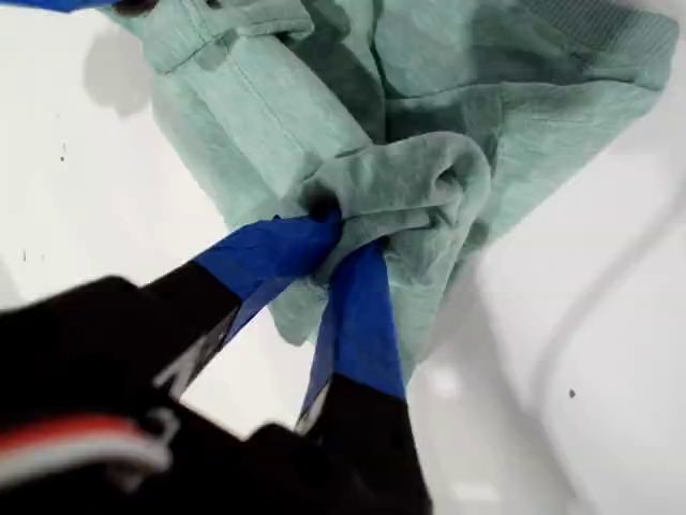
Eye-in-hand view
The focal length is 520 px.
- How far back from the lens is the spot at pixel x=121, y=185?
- about 11.6 in
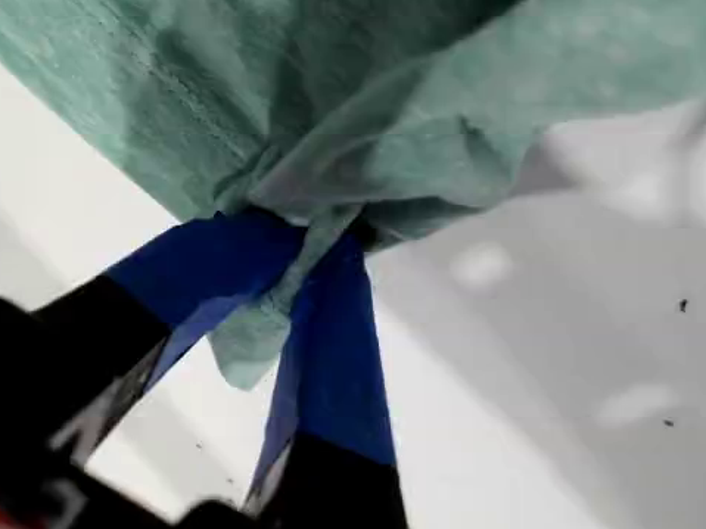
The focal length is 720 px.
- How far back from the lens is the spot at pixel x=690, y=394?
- about 5.1 in
